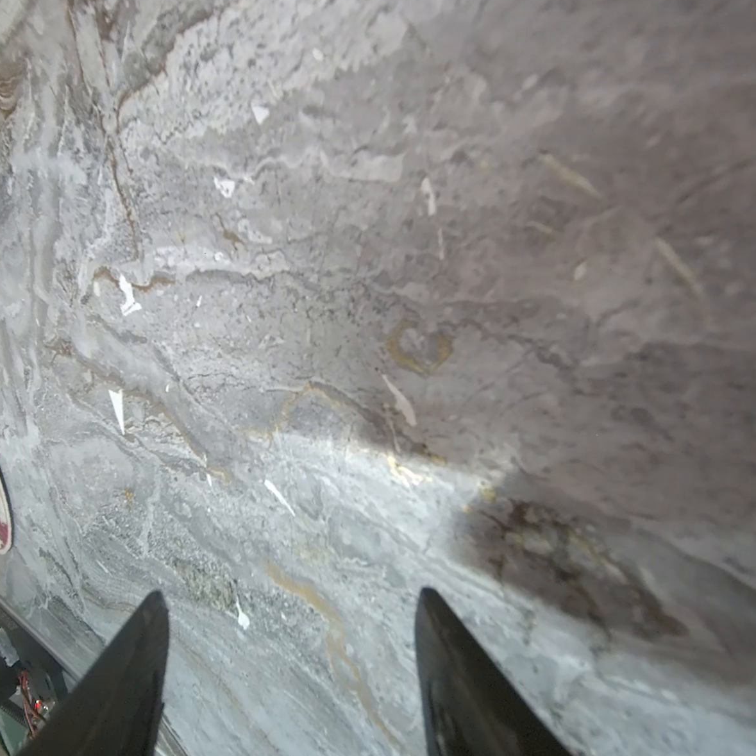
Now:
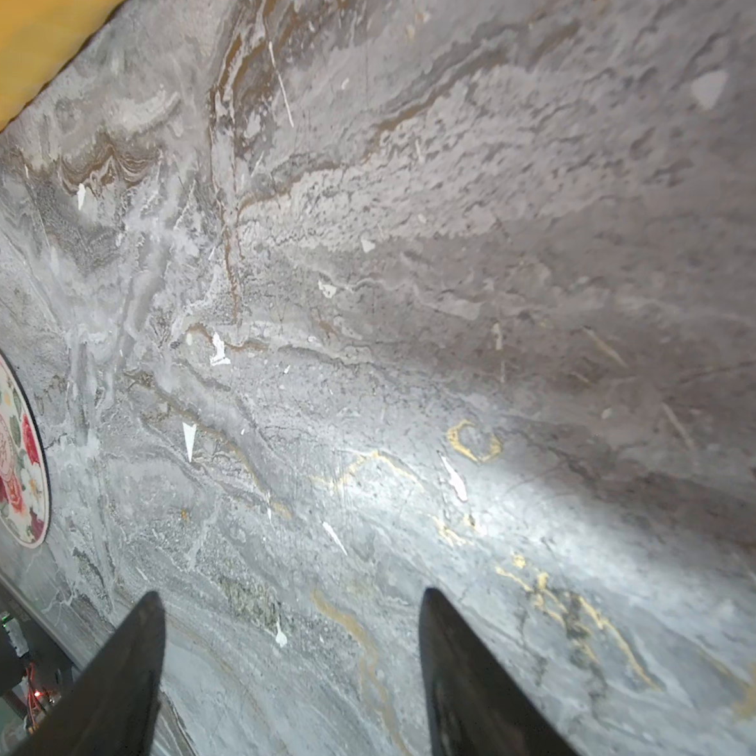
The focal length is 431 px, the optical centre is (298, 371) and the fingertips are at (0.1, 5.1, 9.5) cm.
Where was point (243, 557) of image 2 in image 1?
[191, 534]
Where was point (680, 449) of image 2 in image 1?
[686, 301]
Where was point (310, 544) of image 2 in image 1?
[255, 509]
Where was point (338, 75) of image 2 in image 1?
out of view
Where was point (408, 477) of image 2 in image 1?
[348, 408]
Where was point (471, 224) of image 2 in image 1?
[378, 43]
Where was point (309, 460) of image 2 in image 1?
[239, 408]
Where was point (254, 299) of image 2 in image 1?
[151, 221]
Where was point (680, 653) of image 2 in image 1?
[704, 585]
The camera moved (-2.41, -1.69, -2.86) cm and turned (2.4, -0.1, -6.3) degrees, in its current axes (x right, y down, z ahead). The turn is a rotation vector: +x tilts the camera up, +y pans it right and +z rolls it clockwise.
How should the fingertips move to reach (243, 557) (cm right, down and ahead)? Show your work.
Match in image 1: (191, 534)
Lens distortion: small
Corrected for the turn = (191, 534) rotated by (-2.4, 0.1, 6.3) degrees = (172, 542)
Parallax in x = 172 − 243 = -71 px
Pixels from centre = 172 − 298 = -126 px
Depth = (focal length × move right − pixels from centre × move ahead) ÷ parallax = (431 × (-2.41) − (-126) × (-2.86)) ÷ (-71) = (-1038.71 − 360.36) ÷ (-71) = -1399.07 ÷ (-71) = 19.7 cm
Right of the camera ≈ -2.5 cm
Down from the camera ≈ 8.0 cm
From the fingertips = (right, down, depth) − fingertips = (-2.5, 8.0, 19.7) − (0.1, 5.1, 9.5) = (-2.6, 2.9, 10.2) cm
Between the fingers? no
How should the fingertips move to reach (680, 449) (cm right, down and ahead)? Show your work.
Match in image 1: (686, 301)
Lens distortion: small, but non-square pixels can throw off triangulation
Depth ≈ 9.6 cm
Right of the camera ≈ 8.6 cm
Down from the camera ≈ 1.6 cm
From the fingertips = (right, down, depth) − fingertips = (8.6, 1.6, 9.6) − (0.1, 5.1, 9.5) = (8.5, -3.5, 0.1) cm
Between the fingers? no
